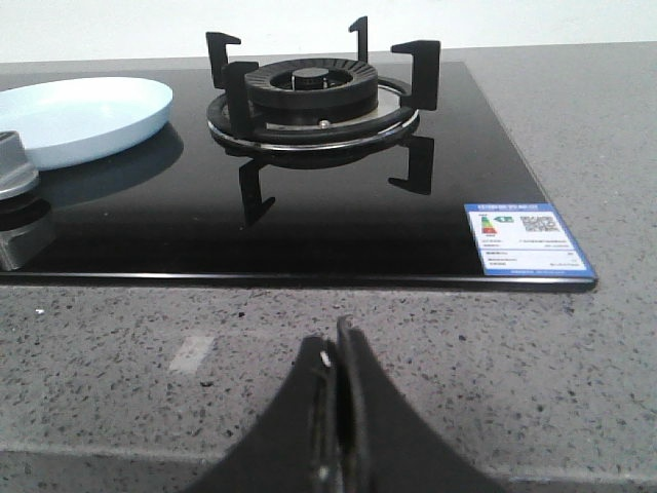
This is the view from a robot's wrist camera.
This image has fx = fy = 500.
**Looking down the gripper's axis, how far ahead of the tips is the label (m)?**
roughly 0.134 meters

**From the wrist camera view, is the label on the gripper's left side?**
no

